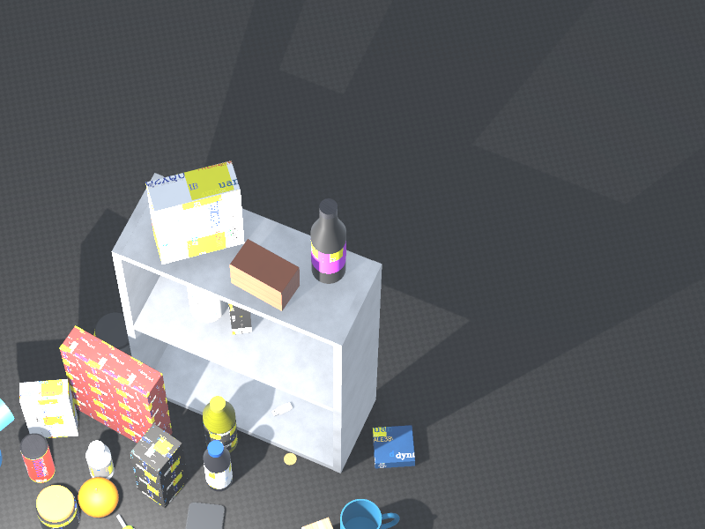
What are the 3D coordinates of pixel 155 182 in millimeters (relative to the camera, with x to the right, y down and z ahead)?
(-329, -136, 3826)

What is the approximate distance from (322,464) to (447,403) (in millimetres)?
278

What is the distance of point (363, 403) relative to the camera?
14.415 ft

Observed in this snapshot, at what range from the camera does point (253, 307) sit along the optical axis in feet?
12.95

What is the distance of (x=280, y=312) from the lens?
3.94 m

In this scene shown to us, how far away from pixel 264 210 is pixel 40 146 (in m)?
0.49

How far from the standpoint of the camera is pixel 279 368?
4218 millimetres

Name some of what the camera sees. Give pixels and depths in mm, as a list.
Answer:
- box [159, 465]: 4255 mm

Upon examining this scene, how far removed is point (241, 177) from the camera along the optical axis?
4.75m

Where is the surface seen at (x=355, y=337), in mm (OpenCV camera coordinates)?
(5, 127, 4014)

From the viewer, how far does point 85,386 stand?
436.4 centimetres

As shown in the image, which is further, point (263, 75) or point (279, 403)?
point (263, 75)

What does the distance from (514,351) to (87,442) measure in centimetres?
86.4

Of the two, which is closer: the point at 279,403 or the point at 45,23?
the point at 279,403

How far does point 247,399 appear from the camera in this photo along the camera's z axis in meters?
4.51

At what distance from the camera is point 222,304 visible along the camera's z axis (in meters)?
4.23

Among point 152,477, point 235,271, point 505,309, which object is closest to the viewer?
point 235,271

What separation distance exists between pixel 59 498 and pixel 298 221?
0.78 m
